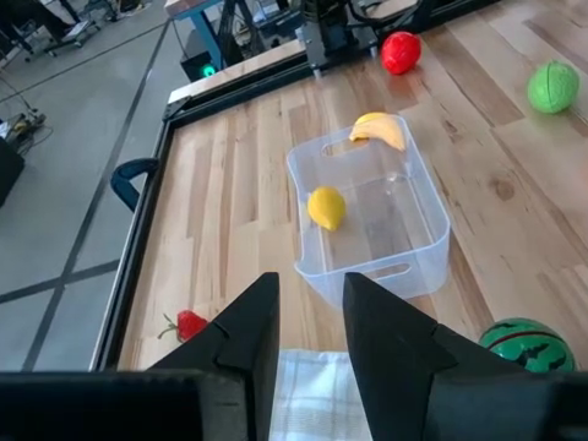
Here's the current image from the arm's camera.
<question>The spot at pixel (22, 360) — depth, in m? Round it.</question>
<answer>It's 1.93 m away.</answer>
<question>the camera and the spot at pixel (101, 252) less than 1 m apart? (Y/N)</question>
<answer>N</answer>
